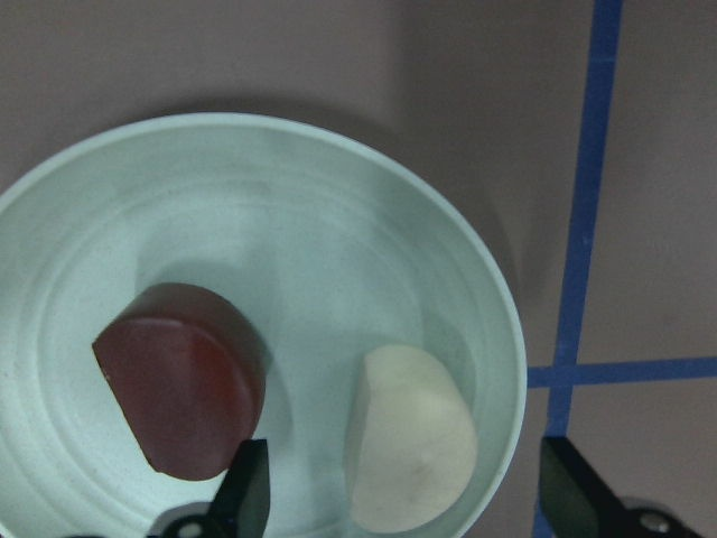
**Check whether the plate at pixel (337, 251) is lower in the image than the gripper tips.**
No

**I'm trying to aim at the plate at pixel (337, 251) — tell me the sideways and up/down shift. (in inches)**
Left 0.8 inches, then up 2.4 inches

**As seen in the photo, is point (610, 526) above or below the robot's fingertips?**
Below

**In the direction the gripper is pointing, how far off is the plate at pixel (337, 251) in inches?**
1.2 inches

